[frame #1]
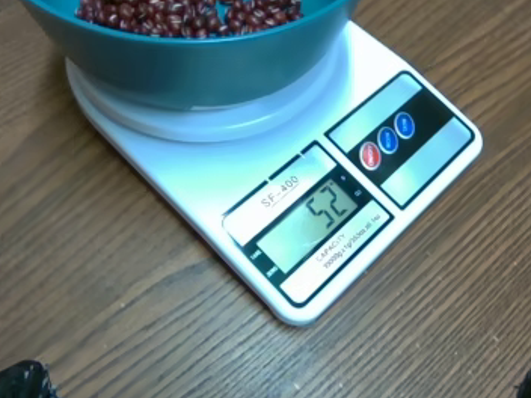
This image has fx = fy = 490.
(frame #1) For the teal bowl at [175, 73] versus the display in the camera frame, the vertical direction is up.
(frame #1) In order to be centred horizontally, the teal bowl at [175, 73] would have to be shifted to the right.
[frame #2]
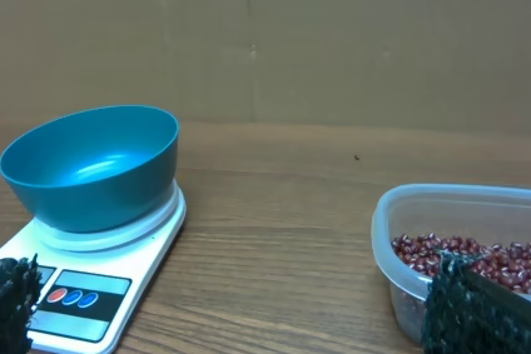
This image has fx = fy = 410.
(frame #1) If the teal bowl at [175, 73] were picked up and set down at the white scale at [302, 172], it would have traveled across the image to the right.
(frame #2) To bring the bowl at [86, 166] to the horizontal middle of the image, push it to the right.
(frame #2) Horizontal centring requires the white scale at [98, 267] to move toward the right.
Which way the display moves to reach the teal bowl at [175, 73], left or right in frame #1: left.
